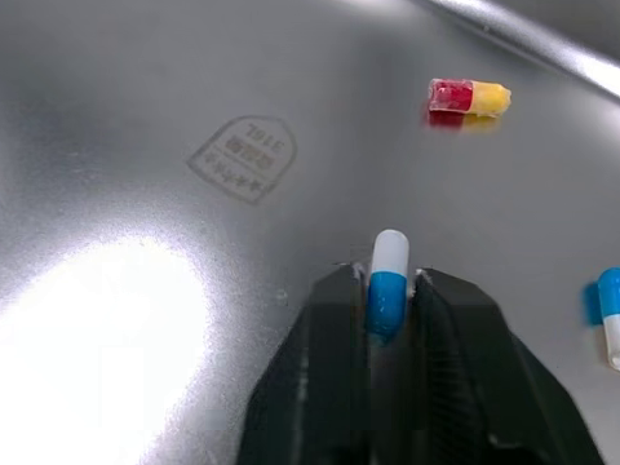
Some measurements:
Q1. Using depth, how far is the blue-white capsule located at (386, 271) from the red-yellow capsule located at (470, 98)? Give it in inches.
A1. 2.0 inches

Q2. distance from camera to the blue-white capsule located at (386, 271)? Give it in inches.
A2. 4.0 inches

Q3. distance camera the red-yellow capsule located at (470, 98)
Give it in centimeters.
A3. 12.2 centimeters

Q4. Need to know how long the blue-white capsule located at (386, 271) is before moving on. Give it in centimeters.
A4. 2.3 centimeters

